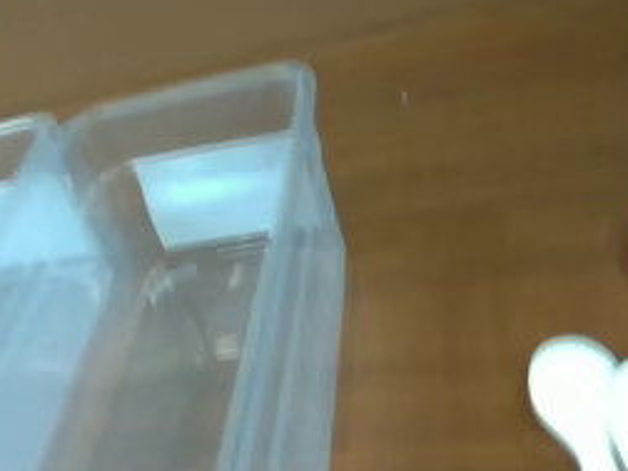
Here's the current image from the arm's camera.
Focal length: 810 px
### Which lies at a shorter distance from the camera: pixel <512, 237> or pixel <626, 362>?
pixel <626, 362>

### Let me know whether pixel <133, 287> is farther from the camera than 200 millimetres.
yes

### Next: pixel <355, 255> or pixel <195, 18>, which is closer to the camera?
pixel <355, 255>

### Camera-to-pixel <576, 63> range? A rough figure will do.
about 492 millimetres

### Need depth of pixel <559, 8> from the camera. A rough figure will do.
about 551 millimetres

